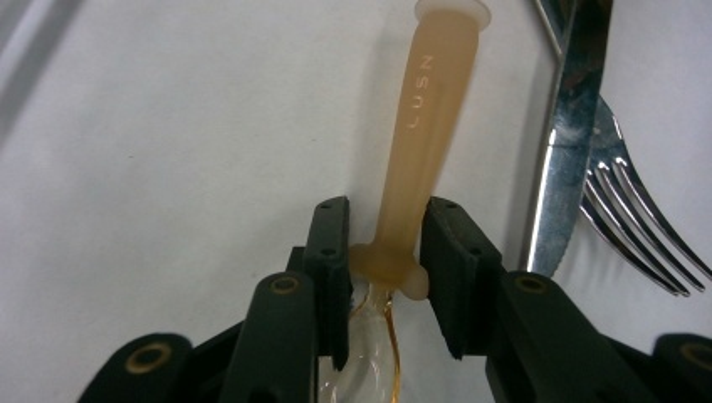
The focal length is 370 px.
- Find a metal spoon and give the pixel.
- I don't see a metal spoon.
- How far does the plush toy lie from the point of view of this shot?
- I don't see any plush toy in this image.
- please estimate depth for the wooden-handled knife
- I don't see a wooden-handled knife.
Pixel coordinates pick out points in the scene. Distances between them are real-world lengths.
- Give me the direct distance from point (x=281, y=111) to point (x=256, y=205).
- Approximately 30 mm.
- depth of the amber spoon
- Approximately 94 mm.
